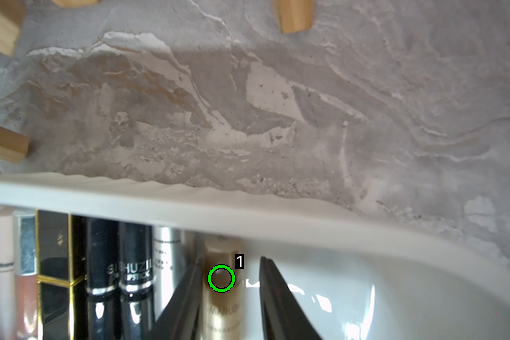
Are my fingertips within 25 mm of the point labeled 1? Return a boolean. true
